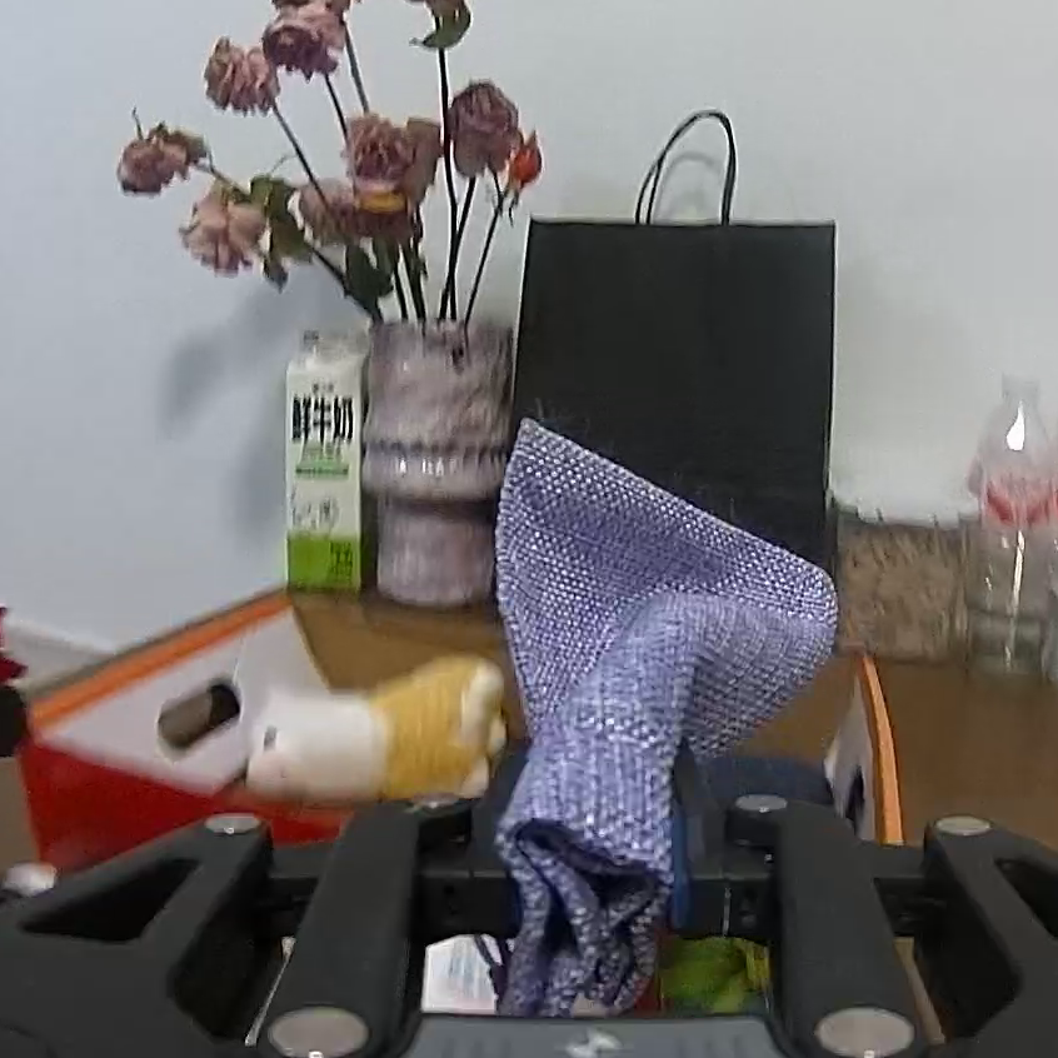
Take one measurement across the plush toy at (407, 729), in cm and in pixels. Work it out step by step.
Physical size ~ 12.2 cm
Edges: (249, 738), (503, 724)
Size in pixels = sqrt((503 - 249)**2 + (738 - 724)**2) = 254 px
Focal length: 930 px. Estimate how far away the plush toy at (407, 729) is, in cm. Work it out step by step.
Depth = focal length * physical size / size in pixels = 930 * 12.2 / 254 = 44.7 cm
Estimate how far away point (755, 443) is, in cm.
68.7
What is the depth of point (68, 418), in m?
1.027
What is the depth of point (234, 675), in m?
0.456
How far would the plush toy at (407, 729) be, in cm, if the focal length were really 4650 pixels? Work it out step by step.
Depth = focal length * physical size / size in pixels = 4650 * 12.2 / 254 = 223.3 cm
